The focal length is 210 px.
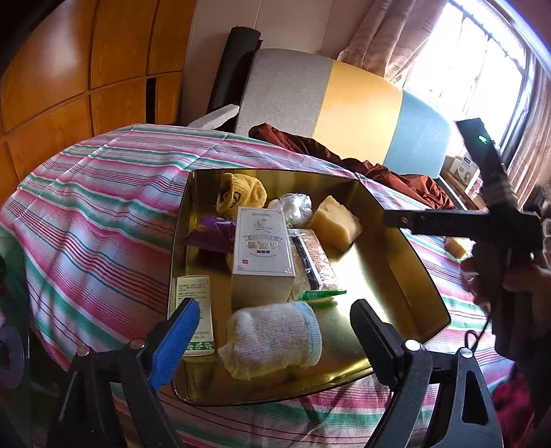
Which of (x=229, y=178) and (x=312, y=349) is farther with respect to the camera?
(x=229, y=178)

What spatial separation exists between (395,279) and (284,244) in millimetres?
186

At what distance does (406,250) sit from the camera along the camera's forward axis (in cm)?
24.6

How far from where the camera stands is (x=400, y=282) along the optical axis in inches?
10.11

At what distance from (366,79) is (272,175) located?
35.88 inches

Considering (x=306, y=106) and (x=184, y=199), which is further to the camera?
(x=306, y=106)

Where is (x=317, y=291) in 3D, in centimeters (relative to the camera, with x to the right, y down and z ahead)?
(4.3, 5.0, 20.3)

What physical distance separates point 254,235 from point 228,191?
7.9cm

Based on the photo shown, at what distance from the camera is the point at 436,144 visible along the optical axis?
0.802 meters

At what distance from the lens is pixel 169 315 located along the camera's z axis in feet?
0.426

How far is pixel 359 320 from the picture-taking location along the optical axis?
96mm

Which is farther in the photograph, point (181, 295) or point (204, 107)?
point (204, 107)

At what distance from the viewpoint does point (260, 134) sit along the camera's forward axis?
53.0 cm

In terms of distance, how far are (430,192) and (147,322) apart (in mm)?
923

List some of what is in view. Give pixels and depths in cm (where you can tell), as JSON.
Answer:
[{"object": "yellow sock", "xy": [240, 194], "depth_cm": 25.2}, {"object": "biscuit pack", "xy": [310, 262], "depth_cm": 22.7}, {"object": "gold tray", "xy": [406, 275], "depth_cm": 24.5}, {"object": "white box", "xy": [262, 252], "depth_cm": 18.5}, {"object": "green-white box", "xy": [203, 327]}, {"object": "yellow sponge block", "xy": [335, 221], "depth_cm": 27.1}]

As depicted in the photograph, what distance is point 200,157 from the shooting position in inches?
15.86

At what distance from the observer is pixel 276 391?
0.490 feet

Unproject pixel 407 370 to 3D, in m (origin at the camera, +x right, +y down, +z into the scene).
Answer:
(0.048, 0.047, 0.054)
